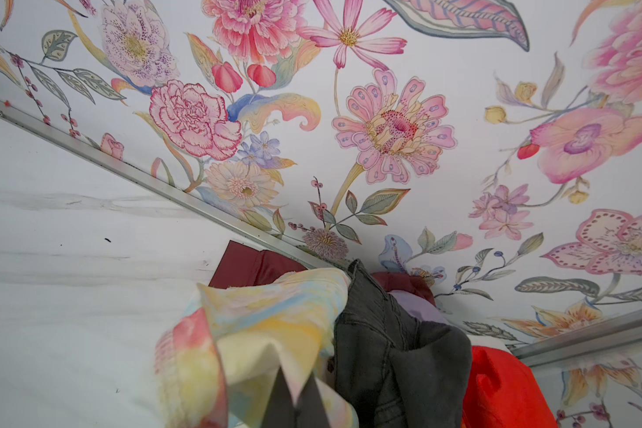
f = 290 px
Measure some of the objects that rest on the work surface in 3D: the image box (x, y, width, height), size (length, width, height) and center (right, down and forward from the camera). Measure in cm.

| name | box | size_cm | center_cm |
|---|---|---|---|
| maroon cloth | [371, 272, 65, 35] | [11.7, 3.0, 6.0] | [15.6, 13.9, 59.1] |

